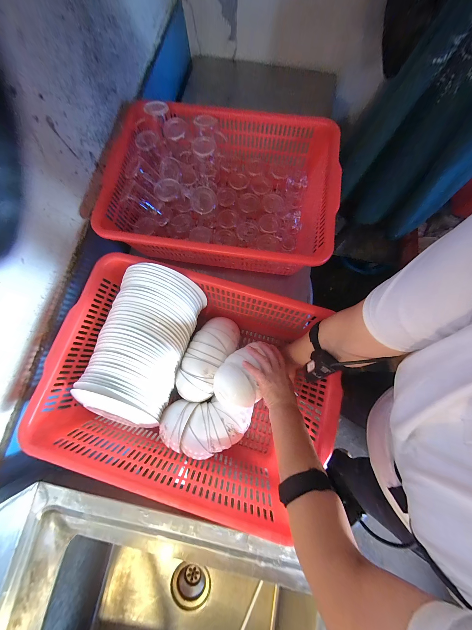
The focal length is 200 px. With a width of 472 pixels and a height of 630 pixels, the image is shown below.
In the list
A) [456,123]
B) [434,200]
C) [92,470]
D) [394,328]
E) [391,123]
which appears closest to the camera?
[394,328]

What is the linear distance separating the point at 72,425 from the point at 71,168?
0.603 meters

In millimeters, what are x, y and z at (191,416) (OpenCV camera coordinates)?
(-104, 236, 475)

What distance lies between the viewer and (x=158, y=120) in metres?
0.572

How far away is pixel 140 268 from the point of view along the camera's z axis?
1.503ft

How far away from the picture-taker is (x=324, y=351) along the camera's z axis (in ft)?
1.175

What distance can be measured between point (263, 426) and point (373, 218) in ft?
2.949

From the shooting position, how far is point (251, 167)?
66.9cm

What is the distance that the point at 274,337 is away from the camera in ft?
1.996

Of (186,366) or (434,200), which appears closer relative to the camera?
(186,366)

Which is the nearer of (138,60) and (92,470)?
(92,470)

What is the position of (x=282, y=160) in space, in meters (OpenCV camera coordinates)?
(0.151, -0.502, 0.664)

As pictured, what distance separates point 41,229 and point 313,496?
27.72 inches

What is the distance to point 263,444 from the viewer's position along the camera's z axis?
0.558m

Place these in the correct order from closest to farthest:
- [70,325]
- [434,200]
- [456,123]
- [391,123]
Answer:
1. [70,325]
2. [456,123]
3. [391,123]
4. [434,200]

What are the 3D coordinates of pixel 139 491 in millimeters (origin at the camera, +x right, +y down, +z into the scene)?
(-176, 321, 370)

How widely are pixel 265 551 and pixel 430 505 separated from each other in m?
0.370

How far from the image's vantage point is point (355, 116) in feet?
3.788

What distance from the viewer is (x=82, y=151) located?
0.499m

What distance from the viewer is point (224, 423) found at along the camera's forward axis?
1.522 ft

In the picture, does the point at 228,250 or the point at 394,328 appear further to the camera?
the point at 228,250

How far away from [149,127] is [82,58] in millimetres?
161

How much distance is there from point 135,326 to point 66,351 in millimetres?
165
